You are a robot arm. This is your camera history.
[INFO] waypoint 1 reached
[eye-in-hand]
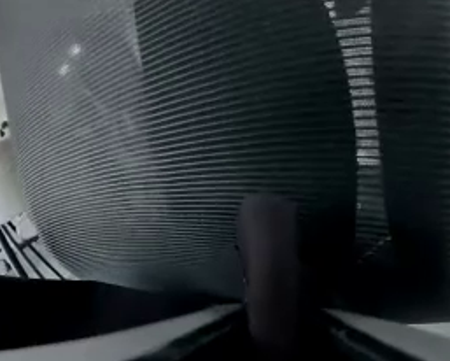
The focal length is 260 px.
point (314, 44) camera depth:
4.4 in
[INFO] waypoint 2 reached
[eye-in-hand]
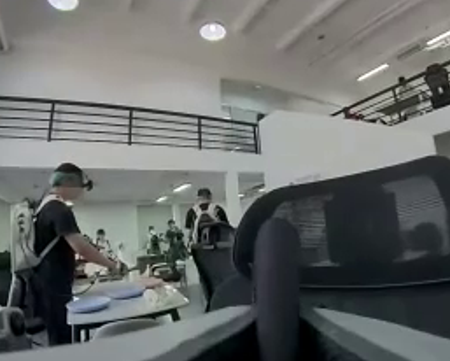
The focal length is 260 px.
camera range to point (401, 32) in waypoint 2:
209.5 in
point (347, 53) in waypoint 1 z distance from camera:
4.2 in
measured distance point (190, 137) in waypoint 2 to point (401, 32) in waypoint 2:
236.9 in
